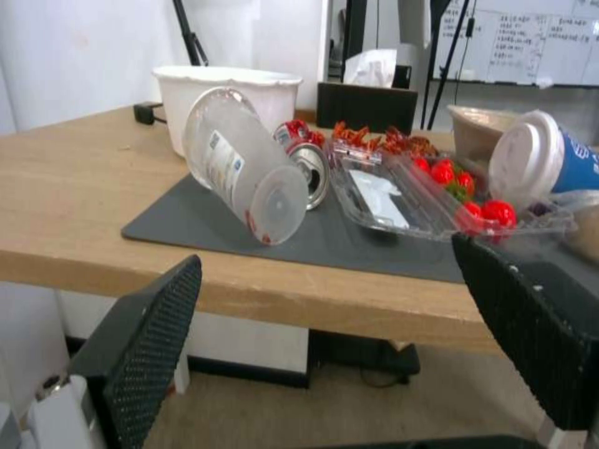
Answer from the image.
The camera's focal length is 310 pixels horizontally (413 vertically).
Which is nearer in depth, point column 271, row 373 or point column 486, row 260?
Point column 486, row 260.
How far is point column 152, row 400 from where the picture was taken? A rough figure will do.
3 inches.
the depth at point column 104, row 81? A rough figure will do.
33 inches.
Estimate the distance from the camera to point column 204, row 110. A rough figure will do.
12 inches.
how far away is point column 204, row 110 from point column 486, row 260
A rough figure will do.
10 inches.
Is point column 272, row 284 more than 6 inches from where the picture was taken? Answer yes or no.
Yes.
